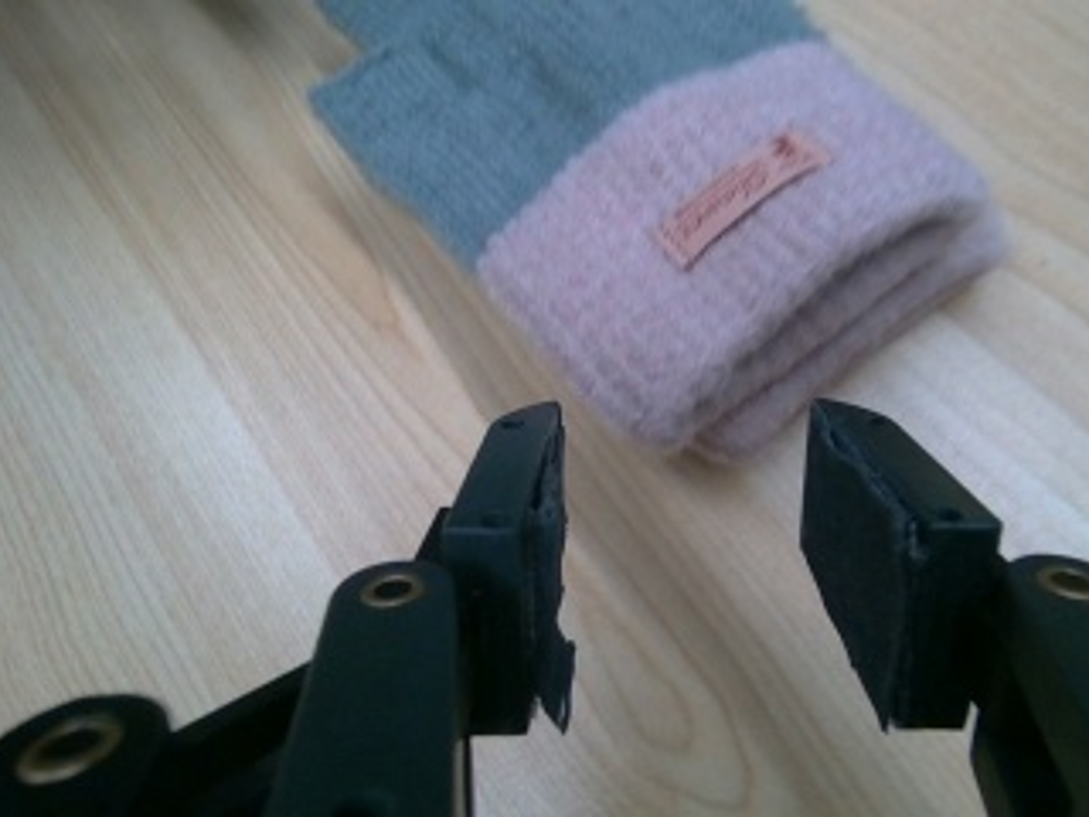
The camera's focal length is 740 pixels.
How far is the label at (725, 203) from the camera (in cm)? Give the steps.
True span: about 3.1 cm
Edge pixels: (664, 251), (807, 141)
Span in the image = sqrt((807 - 664)^2 + (251 - 141)^2) = 180 px
Depth = focal length * true span / span in the image = 740 * 3.1 / 180 = 12.7 cm
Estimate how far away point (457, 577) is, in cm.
7.1
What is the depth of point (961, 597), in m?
0.071
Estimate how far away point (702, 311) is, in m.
0.121
